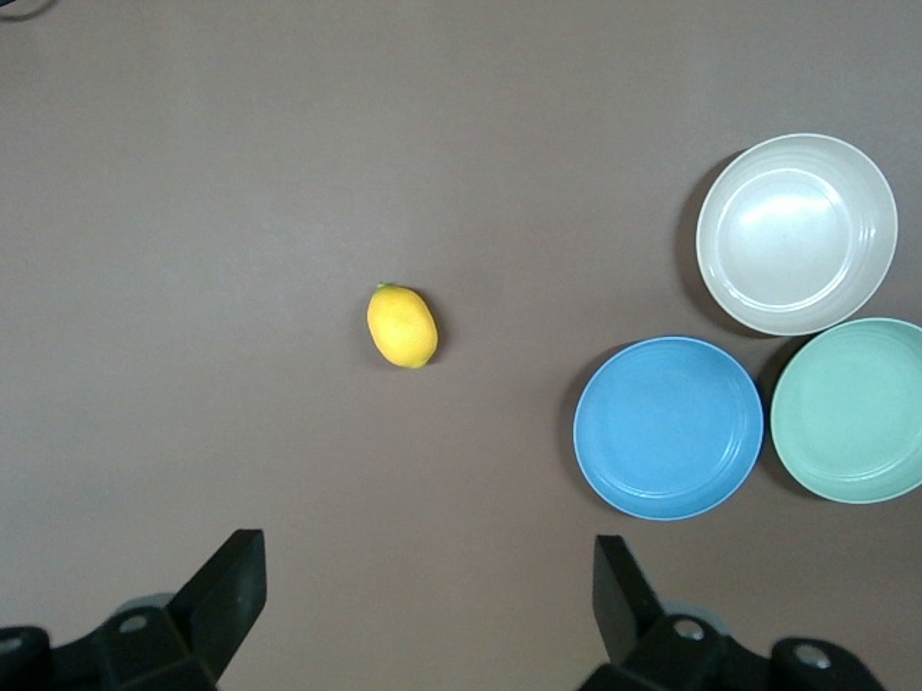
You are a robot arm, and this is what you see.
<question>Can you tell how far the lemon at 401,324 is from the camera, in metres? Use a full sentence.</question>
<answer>Measured from the camera, the lemon at 401,324 is 0.542m away.</answer>
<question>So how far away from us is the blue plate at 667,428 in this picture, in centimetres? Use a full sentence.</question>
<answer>The blue plate at 667,428 sits 59.8cm from the camera.</answer>
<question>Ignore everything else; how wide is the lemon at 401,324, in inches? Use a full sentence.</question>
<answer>The span of the lemon at 401,324 from edge to edge is 2.6in.</answer>
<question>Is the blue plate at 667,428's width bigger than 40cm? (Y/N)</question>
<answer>N</answer>
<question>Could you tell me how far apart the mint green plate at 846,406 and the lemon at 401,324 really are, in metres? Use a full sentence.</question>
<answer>A string stretched from the mint green plate at 846,406 to the lemon at 401,324 would measure 0.475m.</answer>
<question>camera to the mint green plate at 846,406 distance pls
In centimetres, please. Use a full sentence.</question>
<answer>The estimated depth of the mint green plate at 846,406 from the camera is 58.6cm.</answer>
